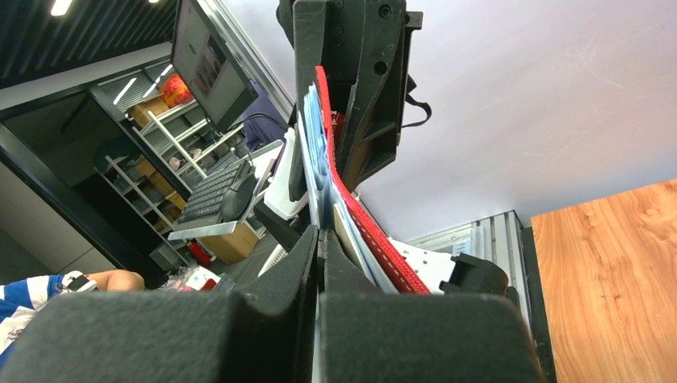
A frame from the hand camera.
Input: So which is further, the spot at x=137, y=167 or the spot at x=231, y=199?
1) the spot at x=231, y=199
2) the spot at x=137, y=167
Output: 2
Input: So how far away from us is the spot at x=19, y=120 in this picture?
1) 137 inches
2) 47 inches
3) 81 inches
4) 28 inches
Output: 1
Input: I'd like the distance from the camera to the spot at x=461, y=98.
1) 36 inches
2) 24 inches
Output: 2
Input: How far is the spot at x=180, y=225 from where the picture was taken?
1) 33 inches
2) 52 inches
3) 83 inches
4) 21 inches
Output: 1
